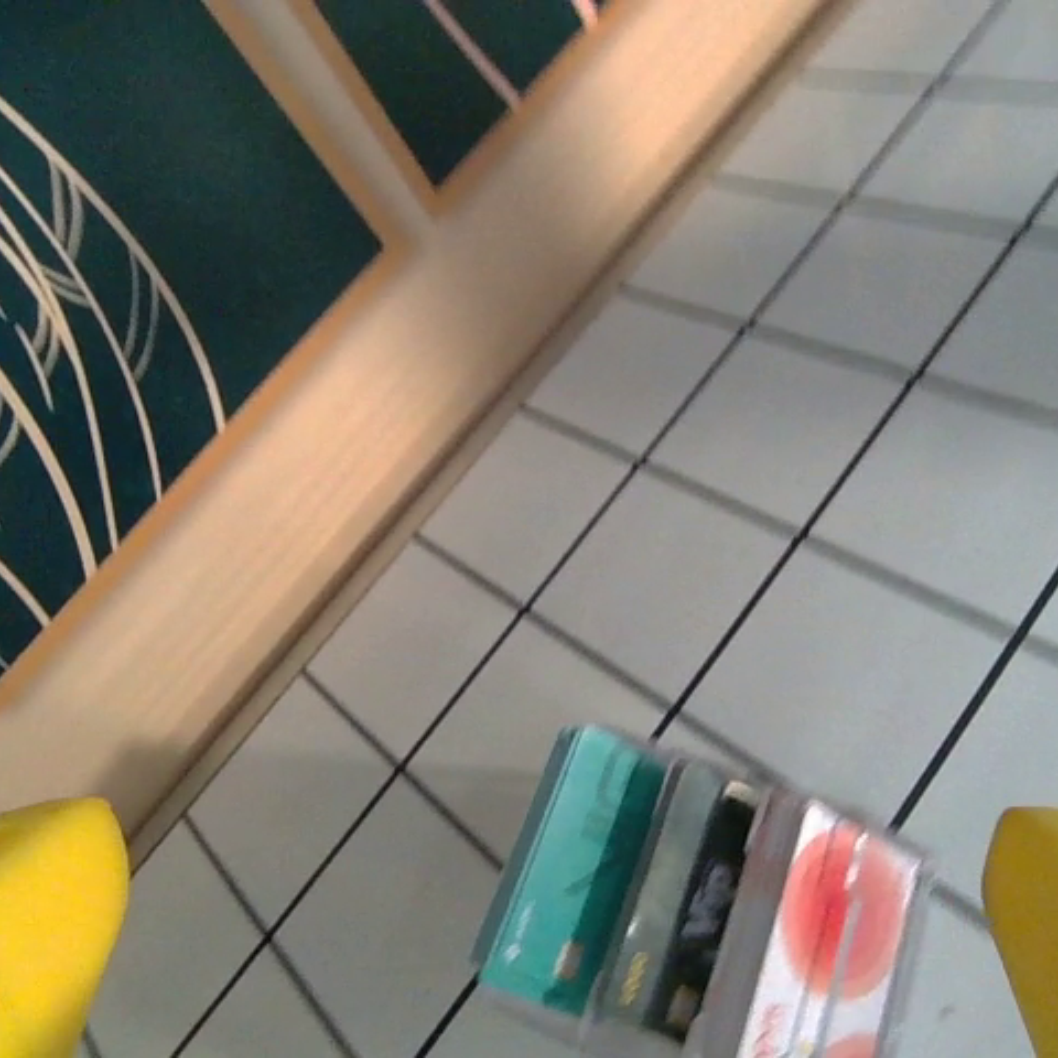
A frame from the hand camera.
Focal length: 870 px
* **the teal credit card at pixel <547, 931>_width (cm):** 4.2
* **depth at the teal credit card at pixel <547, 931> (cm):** 29.0
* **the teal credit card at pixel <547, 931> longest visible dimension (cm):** 9.3
